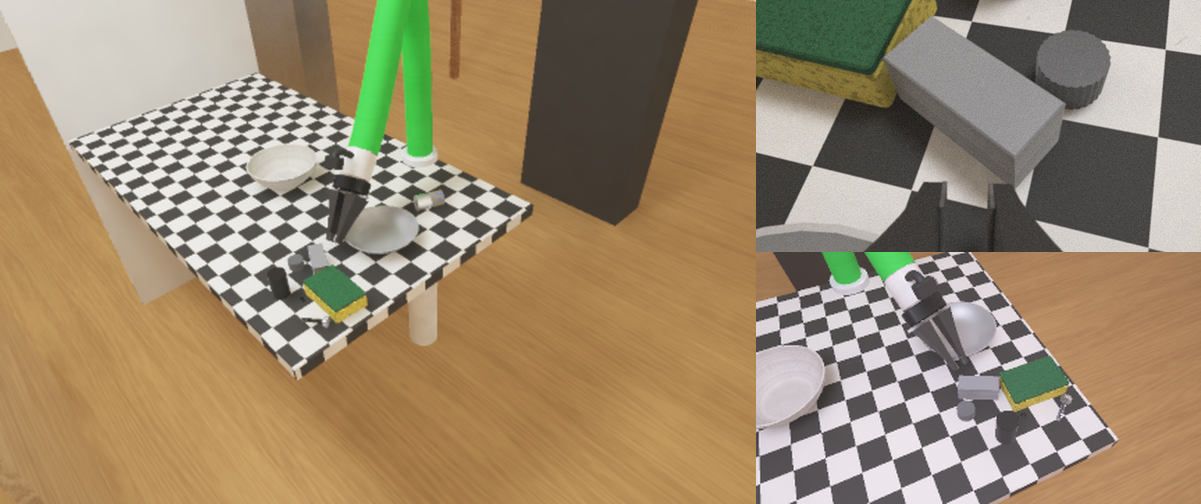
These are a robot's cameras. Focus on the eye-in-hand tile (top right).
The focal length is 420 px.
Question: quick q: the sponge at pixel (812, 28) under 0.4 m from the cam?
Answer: yes

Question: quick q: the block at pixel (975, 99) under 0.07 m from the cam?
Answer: no

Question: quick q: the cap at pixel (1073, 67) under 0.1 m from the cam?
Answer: no

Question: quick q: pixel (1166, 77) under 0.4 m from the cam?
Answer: yes

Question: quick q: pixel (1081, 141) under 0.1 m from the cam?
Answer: no

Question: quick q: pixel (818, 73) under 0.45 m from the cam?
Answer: yes

